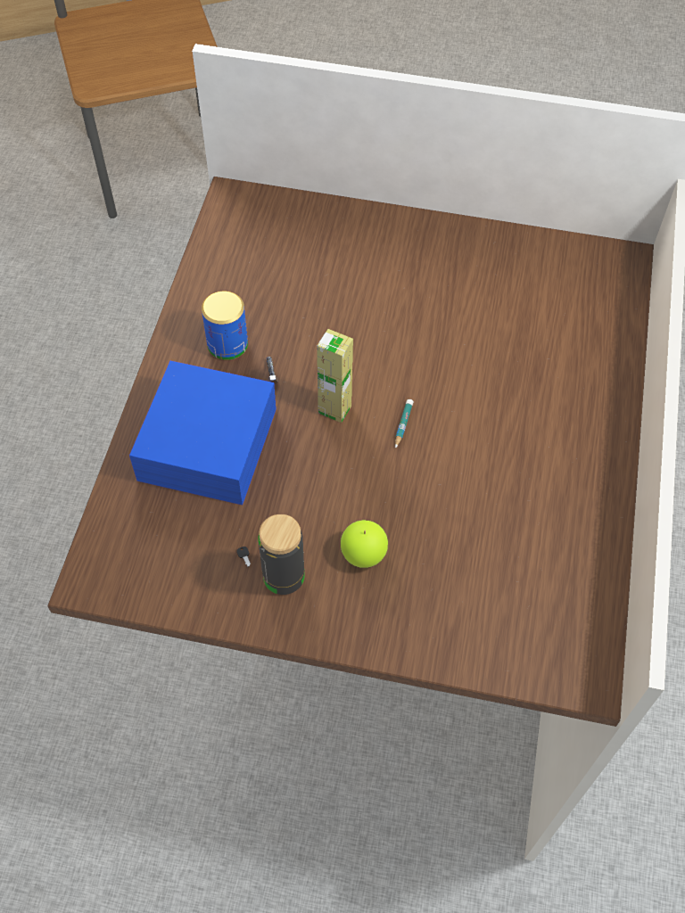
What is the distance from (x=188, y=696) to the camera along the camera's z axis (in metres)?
2.536

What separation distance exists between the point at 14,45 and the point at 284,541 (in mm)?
2980

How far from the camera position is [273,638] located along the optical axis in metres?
1.636

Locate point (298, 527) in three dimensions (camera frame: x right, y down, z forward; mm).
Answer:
(-65, 104, 1566)

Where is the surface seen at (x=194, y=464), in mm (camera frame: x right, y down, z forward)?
(-237, 12, 1707)

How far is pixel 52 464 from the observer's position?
9.442ft

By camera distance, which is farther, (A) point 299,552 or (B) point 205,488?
(B) point 205,488

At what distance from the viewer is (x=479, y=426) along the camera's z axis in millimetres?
1848

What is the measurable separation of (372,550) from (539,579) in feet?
0.900

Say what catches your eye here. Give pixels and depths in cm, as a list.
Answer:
- marker [403, 421]: 183.8 cm
- can [225, 325]: 183.4 cm

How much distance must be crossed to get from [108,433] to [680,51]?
2.492 m

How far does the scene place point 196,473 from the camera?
5.609 ft

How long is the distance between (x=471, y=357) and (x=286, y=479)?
0.417 meters

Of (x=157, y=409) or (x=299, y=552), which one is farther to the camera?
(x=157, y=409)

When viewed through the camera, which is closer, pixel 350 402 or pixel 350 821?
pixel 350 402

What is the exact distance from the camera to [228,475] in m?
1.696

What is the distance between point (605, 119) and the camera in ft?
6.102

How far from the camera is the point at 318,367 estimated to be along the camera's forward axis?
1.745m
